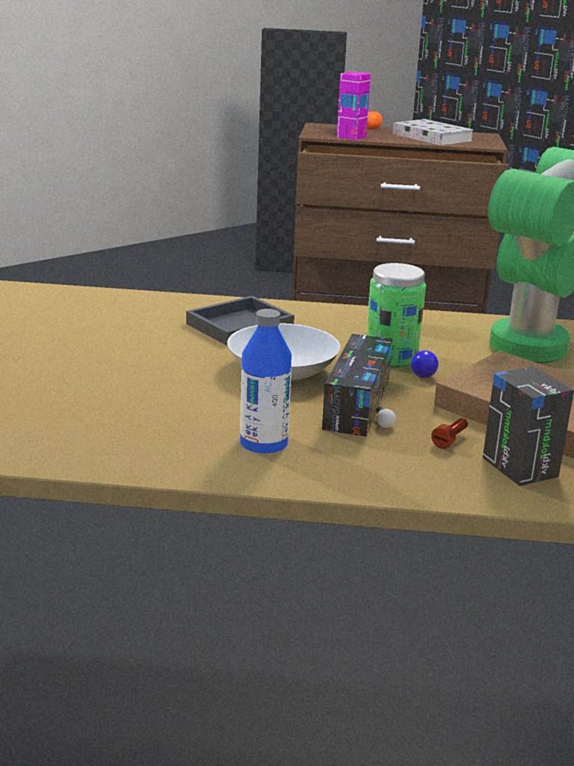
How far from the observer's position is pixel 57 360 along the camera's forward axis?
1.527 meters

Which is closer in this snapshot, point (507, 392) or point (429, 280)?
point (507, 392)

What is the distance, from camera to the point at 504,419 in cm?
123.3

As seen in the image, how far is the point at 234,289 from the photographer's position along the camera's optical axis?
4240 millimetres

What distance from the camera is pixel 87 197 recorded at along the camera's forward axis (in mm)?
4552

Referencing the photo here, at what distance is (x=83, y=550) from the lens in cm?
241.8

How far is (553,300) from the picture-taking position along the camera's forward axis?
1.579 m

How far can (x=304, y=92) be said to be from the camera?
4150 mm

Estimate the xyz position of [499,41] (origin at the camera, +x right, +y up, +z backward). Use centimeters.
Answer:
(111.8, 179.4, -514.1)

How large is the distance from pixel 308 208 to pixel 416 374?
1533mm

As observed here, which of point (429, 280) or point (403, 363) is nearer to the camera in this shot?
point (403, 363)

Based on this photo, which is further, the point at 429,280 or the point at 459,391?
the point at 429,280

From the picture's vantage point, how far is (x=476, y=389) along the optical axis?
1399 millimetres

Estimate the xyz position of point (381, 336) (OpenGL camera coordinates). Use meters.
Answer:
(0.148, 0.072, -1.532)

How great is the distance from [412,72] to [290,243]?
5.859 feet

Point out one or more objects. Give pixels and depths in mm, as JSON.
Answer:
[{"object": "bottle", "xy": [265, 387], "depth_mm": 1239}, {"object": "box", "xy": [527, 425], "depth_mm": 1194}]

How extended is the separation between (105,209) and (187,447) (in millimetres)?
3546

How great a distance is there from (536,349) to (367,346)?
317mm
